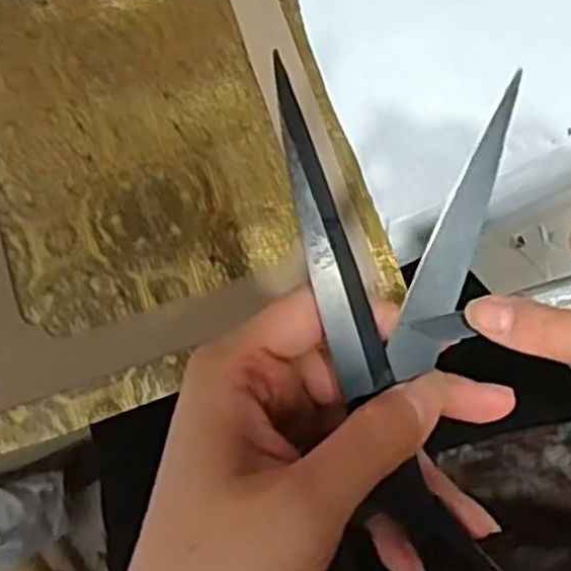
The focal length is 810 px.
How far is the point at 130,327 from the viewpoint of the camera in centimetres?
41.6

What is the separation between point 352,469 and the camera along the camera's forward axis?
23.8 cm

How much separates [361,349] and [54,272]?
0.22 meters

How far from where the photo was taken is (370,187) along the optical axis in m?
0.41

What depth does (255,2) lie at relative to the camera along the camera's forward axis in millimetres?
436

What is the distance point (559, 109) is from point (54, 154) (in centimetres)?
27.2

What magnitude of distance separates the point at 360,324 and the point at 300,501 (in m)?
0.06

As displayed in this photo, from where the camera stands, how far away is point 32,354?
0.42m

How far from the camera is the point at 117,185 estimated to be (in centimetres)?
42.9

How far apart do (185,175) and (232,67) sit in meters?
0.07

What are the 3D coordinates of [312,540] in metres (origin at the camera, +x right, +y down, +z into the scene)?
(0.008, 0.068, 0.228)

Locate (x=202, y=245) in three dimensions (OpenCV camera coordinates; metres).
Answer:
(-0.042, -0.022, 0.420)

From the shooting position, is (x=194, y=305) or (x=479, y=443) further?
(x=479, y=443)

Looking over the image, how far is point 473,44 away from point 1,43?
0.854ft

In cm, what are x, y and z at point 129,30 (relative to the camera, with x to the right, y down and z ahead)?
(-8.6, -14.2, 44.2)

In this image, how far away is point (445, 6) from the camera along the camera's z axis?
43.1 centimetres

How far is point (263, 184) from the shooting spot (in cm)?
42.4

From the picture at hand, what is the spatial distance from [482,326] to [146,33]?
27.9cm

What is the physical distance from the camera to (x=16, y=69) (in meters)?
0.44
